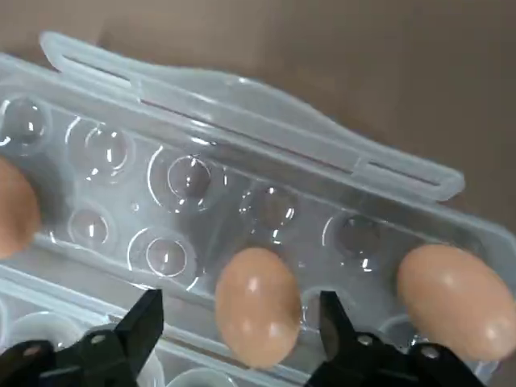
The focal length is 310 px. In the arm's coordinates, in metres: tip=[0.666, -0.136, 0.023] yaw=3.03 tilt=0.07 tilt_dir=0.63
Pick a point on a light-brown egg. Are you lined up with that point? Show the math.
Light-brown egg: at (20, 218)
Where the gripper would land: (242, 299)
Gap right in the image: about -0.109 m
Gap up in the image: about 0.042 m
Image right, in the arm's axes = (cos(yaw), sin(yaw)) = (cos(3.03), sin(3.03)) = (-0.994, 0.111)
Image up, in the arm's axes = (-sin(yaw), cos(yaw)) = (-0.111, -0.994)
Move = gap right * image right + gap up * image up = -0.109 * (-0.994, 0.111) + 0.042 * (-0.111, -0.994) = (0.104, -0.054) m
New position = tip + move = (0.666, -0.136) + (0.104, -0.054) = (0.770, -0.190) m
Length of the move = sqrt(0.104^2 + (-0.054)^2) = 0.117 m
Lined up (within 0.02 m)? 0.117 >= 0.02, so no
